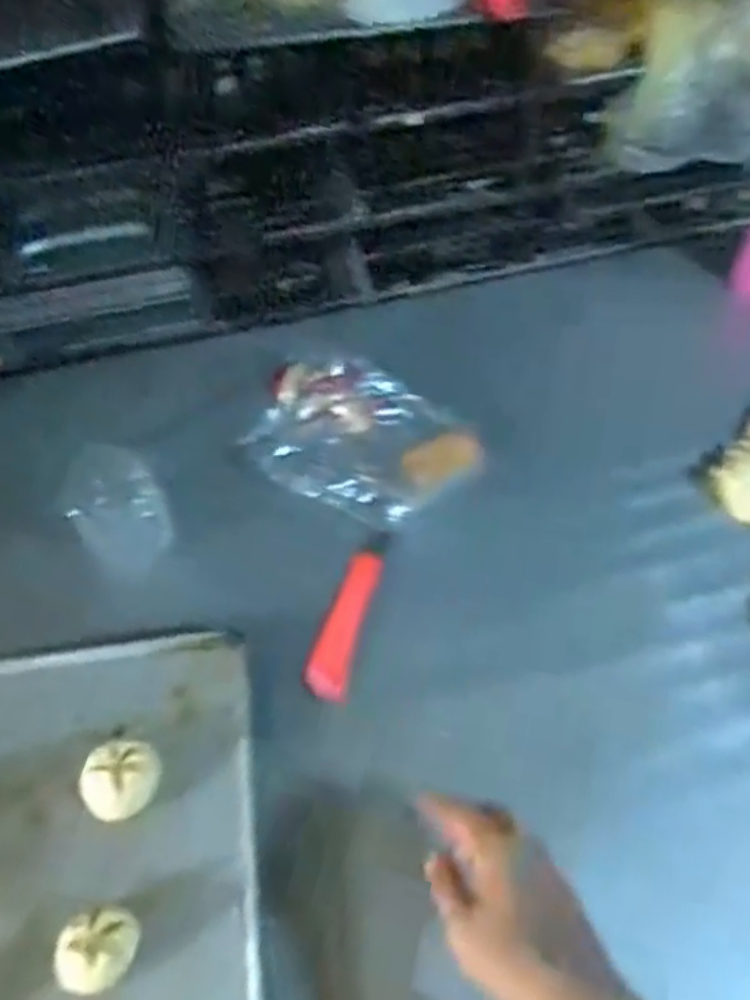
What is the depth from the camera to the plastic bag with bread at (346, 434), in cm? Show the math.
Edges: (282, 367), (474, 475)
Physical size across the line of sight ≈ 22.4 cm
Size in pixels = √((474 - 282)² + (475 - 367)²) = 220 px
Focal length ≈ 790 px
Depth = focal length · physical size / size in pixels = 790 · 22.4 / 220 = 80.4 cm
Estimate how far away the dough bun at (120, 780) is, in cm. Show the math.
Edges: (120, 737), (120, 822)
Physical size across the line of sight ≈ 6.4 cm
Size in pixels = 822 - 737 = 85 px
Depth = focal length · physical size / size in pixels = 790 · 6.4 / 85 = 59.5 cm
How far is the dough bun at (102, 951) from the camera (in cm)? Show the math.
Edges: (98, 907), (98, 994)
Physical size across the line of sight ≈ 6.0 cm
Size in pixels = 994 - 907 = 87 px
Depth = focal length · physical size / size in pixels = 790 · 6.0 / 87 = 54.5 cm
